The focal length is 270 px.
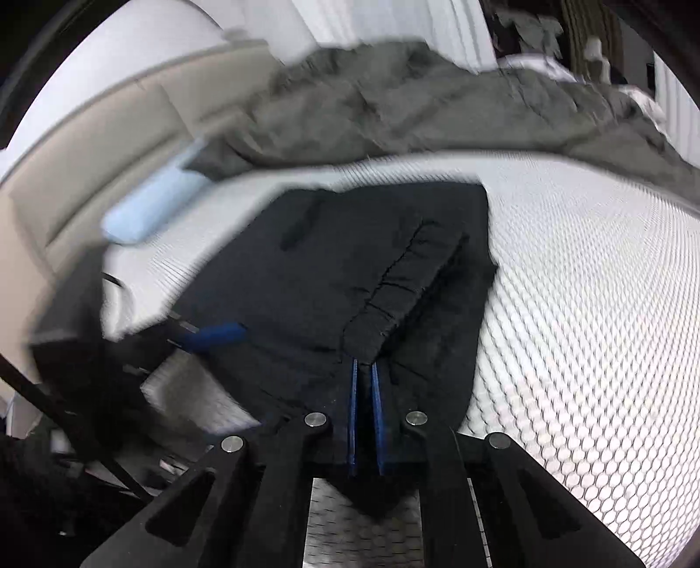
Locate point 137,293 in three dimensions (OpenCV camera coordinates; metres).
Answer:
(-0.450, -0.008, 0.407)

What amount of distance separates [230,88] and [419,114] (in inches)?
56.77

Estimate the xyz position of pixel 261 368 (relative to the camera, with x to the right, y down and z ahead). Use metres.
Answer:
(-0.070, 0.050, 0.177)

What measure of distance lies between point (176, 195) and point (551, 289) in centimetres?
93.9

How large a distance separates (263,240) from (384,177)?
25.1 cm

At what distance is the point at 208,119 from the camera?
1.070 metres

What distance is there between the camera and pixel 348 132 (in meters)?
0.487

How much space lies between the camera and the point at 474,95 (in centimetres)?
41.6

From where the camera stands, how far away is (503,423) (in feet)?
0.417

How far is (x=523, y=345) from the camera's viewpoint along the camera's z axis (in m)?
0.157

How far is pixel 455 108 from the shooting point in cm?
42.3

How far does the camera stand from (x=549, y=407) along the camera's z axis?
4.83 inches

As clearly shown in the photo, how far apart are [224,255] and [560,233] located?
382 mm

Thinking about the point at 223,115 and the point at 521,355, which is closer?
the point at 521,355

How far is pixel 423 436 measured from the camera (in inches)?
2.73

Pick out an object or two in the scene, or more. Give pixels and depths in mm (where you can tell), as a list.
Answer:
- pants (350, 271): 209 mm
- light blue pillow (149, 206): 610 mm
- beige headboard (110, 144)

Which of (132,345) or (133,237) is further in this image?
(133,237)

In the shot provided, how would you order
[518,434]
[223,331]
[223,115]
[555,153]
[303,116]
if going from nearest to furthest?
[518,434] → [223,331] → [555,153] → [303,116] → [223,115]
